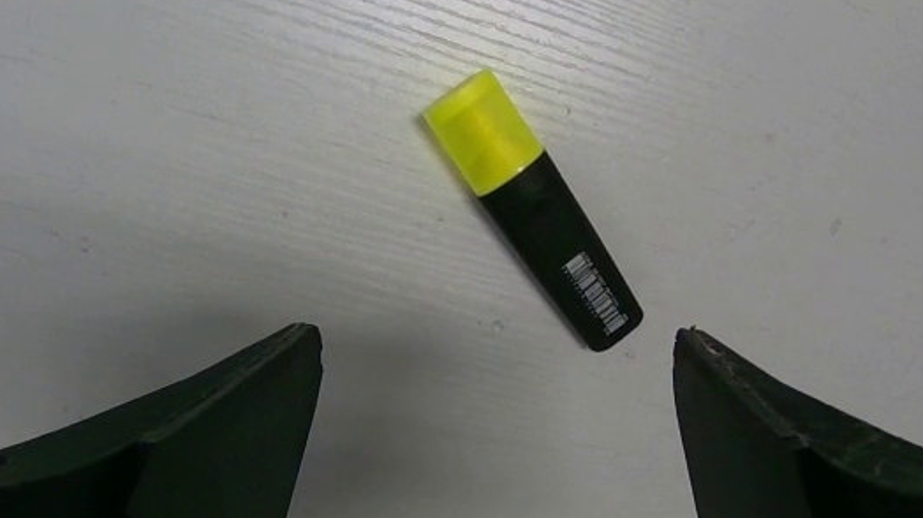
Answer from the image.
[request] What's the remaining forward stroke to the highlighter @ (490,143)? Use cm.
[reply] 8.7 cm
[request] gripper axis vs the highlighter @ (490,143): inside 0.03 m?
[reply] yes
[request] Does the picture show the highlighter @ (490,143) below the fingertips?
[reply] no
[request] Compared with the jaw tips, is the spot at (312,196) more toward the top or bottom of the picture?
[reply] top
